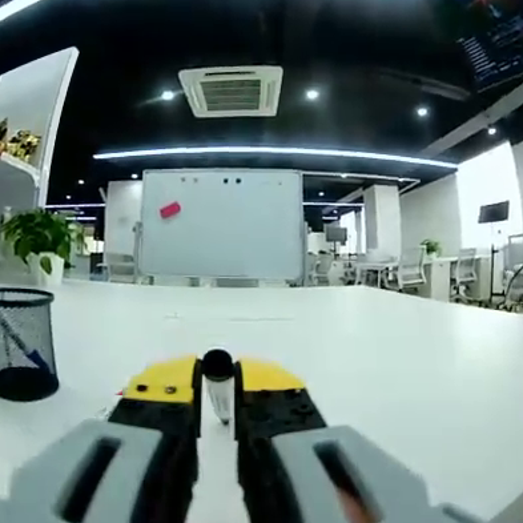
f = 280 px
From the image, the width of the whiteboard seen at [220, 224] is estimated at fifty-nine centimetres.
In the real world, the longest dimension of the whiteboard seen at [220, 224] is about ninety-one centimetres.
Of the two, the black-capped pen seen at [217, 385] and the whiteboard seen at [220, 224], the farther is the whiteboard.
